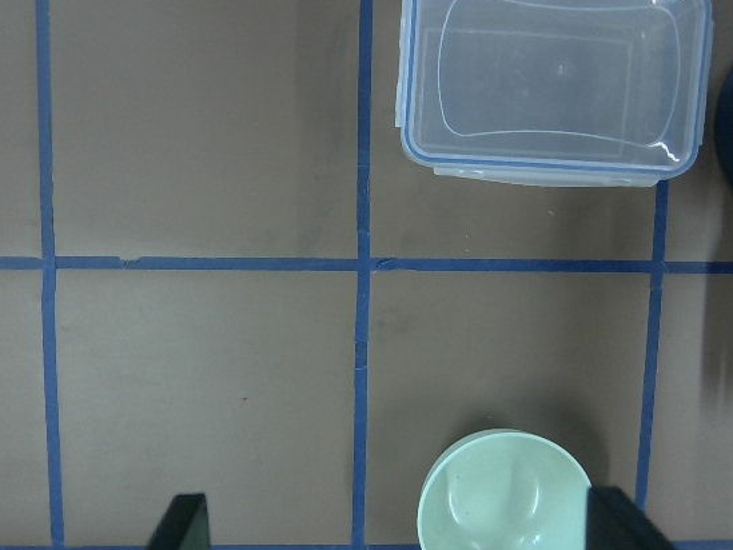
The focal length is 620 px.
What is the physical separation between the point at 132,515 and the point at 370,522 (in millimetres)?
197

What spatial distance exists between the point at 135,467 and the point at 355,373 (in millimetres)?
196

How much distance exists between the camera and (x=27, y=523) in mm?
500

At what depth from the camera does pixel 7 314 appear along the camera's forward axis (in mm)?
480

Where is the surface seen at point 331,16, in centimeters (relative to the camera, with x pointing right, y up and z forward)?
(-2.7, 19.8, 47.7)

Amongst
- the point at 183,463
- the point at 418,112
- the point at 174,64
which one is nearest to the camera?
the point at 418,112

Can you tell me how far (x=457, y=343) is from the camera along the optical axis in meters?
0.51

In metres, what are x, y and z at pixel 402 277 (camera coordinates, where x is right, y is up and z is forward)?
(0.029, -0.002, 0.500)

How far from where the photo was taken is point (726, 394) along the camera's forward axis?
0.53 meters

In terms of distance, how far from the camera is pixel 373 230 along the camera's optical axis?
19.50 inches

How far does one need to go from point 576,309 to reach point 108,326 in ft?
1.24

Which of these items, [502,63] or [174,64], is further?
[174,64]

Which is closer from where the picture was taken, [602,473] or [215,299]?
[215,299]

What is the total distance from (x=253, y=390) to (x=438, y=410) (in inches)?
6.03

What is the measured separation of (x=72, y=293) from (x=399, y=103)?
0.29 meters

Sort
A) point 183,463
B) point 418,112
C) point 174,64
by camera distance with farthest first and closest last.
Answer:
point 183,463
point 174,64
point 418,112

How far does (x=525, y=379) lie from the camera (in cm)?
51.6

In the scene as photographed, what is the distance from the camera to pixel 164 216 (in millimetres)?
483

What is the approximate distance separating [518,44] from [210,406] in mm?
357

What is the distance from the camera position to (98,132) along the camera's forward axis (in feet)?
1.55

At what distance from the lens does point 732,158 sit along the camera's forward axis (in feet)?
1.64

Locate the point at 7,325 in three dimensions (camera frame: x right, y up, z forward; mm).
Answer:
(-284, -40, 481)

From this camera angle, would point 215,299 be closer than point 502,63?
No
